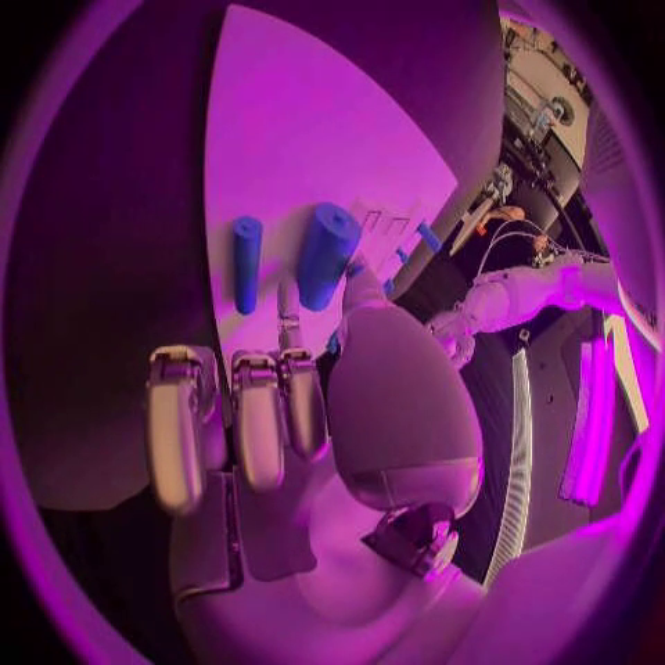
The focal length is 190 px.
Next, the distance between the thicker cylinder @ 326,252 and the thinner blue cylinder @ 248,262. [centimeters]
5 cm
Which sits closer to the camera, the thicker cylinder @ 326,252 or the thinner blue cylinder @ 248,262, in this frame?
The thinner blue cylinder
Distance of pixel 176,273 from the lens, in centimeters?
8 cm
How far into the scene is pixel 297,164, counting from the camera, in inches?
3 in
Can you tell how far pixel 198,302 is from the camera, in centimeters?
10 cm
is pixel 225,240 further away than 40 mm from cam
Yes
